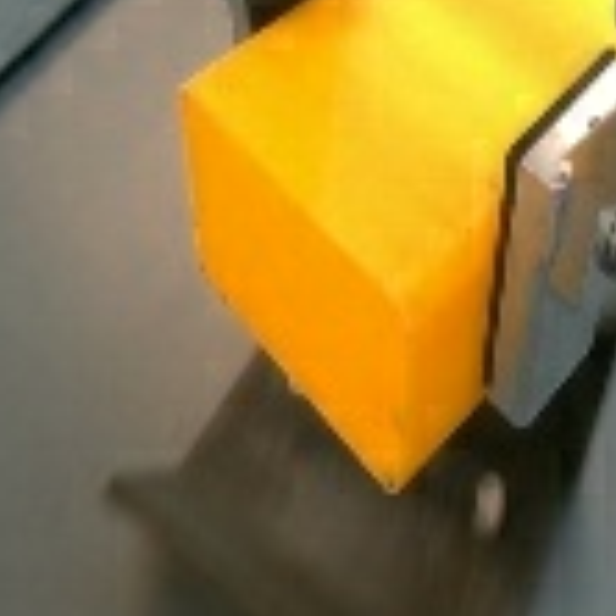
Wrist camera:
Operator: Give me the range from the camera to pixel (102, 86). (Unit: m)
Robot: 0.410 m
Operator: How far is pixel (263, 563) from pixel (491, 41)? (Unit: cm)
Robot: 16.3 cm
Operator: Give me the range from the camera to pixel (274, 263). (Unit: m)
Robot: 0.138 m
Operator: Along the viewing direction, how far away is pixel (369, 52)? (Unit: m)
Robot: 0.141 m
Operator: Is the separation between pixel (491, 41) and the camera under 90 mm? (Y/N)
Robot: N
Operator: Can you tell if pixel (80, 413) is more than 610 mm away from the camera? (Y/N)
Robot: N
